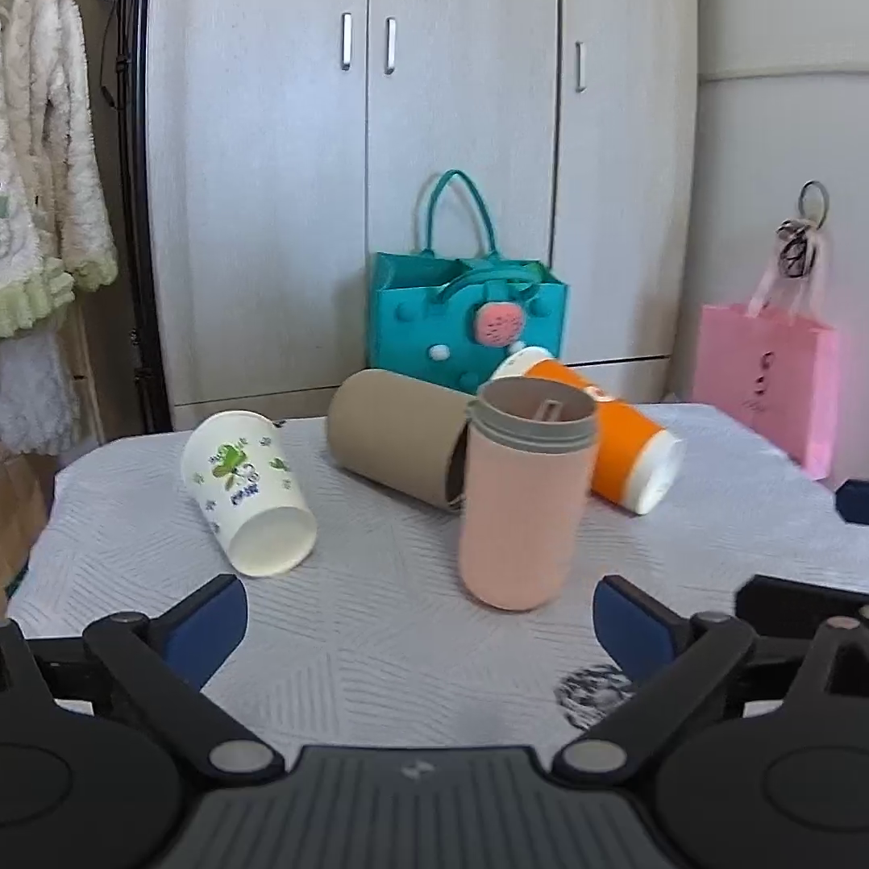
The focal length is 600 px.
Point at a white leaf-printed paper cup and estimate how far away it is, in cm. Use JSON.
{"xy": [243, 484], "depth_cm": 31.5}
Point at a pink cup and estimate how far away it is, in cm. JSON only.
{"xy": [534, 430], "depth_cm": 25.7}
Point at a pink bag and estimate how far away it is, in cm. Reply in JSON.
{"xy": [767, 360], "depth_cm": 90.6}
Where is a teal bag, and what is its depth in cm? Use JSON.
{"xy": [426, 299], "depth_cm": 82.1}
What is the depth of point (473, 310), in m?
0.84
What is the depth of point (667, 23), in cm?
91.3
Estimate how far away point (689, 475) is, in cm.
45.0
